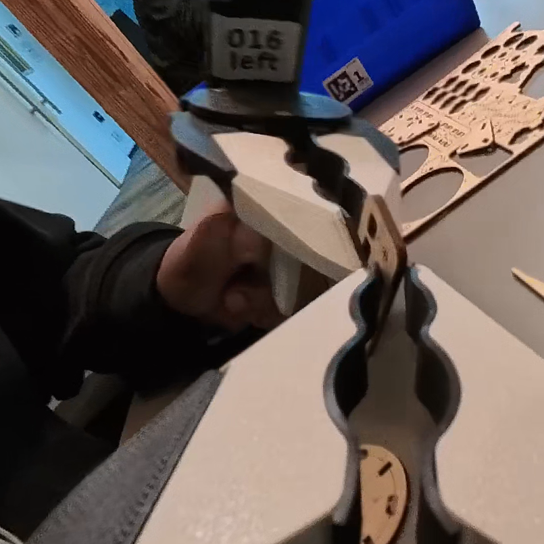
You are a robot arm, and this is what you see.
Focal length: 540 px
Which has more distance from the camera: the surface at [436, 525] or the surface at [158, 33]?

It's the surface at [158, 33].

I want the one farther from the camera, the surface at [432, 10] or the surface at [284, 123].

Farther: the surface at [432, 10]

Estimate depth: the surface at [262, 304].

It's roughly 0.275 m from the lens.

